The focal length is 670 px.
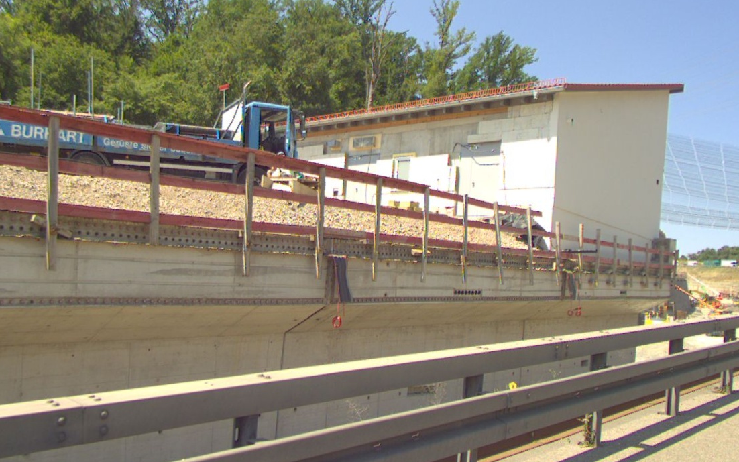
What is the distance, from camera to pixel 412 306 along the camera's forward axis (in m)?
14.7

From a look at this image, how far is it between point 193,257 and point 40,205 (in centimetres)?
254

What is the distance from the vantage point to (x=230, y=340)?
38.8 ft

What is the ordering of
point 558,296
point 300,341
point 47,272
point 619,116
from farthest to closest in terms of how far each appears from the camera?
point 619,116, point 558,296, point 300,341, point 47,272

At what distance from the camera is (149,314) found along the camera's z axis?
380 inches

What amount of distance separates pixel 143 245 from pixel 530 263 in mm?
11598

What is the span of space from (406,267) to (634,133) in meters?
15.0

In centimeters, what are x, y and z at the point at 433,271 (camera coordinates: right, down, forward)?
(135, 87, 1479)

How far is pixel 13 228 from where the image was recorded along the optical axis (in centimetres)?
776

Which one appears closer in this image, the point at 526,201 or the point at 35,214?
the point at 35,214

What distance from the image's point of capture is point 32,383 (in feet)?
29.5

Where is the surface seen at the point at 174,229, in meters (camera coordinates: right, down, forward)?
(-2.90, -0.03, 9.66)

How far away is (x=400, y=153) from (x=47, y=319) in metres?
17.2

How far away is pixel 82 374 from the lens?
9630 millimetres

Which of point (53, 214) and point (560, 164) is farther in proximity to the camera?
point (560, 164)

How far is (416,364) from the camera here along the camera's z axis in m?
16.2

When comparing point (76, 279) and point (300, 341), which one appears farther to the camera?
point (300, 341)

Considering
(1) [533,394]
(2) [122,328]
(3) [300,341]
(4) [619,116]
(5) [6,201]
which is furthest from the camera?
(4) [619,116]

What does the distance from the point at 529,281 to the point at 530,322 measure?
9.58ft

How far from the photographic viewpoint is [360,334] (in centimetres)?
1462

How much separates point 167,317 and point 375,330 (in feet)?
19.9

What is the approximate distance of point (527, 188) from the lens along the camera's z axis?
2122 cm

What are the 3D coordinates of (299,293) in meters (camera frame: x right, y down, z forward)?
(-1.24, 1.05, 11.62)
